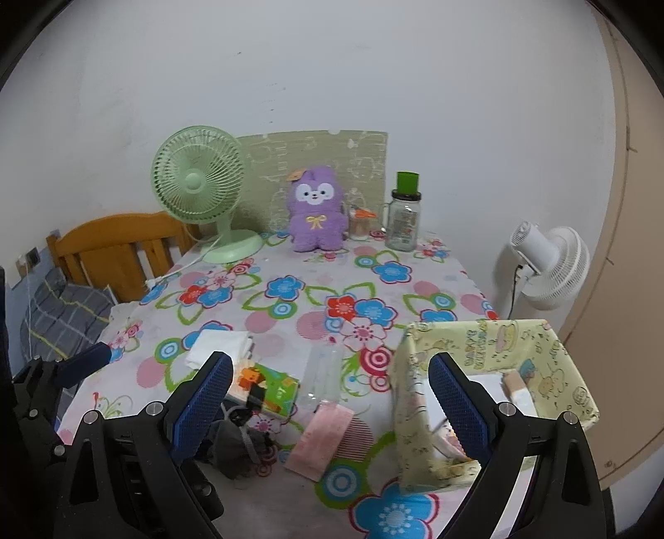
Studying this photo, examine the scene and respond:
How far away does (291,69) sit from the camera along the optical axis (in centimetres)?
47.7

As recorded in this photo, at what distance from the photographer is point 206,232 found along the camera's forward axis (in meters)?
0.73

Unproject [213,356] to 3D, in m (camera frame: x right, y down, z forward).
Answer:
(-0.052, 0.032, 0.103)

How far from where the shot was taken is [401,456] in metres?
0.19

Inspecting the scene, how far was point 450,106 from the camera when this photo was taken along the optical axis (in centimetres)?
51.8

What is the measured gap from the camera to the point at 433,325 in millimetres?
243

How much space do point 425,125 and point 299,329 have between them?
60.8 centimetres

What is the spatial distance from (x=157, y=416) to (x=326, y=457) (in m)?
0.21

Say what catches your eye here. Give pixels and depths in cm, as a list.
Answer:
- yellow fabric basket [482,344]: 25.0 cm
- pink comb [326,440]: 23.2 cm

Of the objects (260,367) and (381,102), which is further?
(381,102)

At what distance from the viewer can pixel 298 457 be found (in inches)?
8.46

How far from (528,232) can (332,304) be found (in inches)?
23.46

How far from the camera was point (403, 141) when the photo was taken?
0.59 m

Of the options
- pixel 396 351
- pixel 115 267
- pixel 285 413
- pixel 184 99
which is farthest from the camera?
pixel 115 267

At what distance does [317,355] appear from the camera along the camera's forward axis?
0.34m

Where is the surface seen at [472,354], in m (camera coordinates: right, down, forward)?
(0.165, 0.082, 0.257)

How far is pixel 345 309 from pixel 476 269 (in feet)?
2.03

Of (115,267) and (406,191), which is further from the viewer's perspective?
(115,267)
